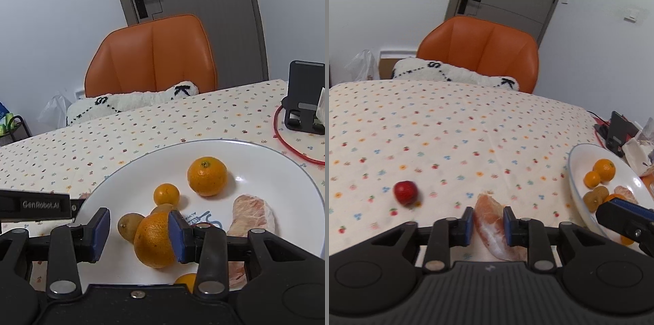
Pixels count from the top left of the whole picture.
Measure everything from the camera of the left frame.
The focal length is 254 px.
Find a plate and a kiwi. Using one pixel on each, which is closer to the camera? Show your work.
Plate: at (300, 174), depth ~ 17.9 cm
Kiwi: at (130, 227), depth ~ 20.4 cm
Depths: 17.9 < 20.4
Answer: plate
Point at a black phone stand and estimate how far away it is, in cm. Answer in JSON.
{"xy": [307, 92], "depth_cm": 29.3}
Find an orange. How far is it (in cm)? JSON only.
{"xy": [153, 244], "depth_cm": 17.3}
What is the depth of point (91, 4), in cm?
143.7
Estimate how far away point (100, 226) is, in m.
0.110
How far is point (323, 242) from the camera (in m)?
0.122
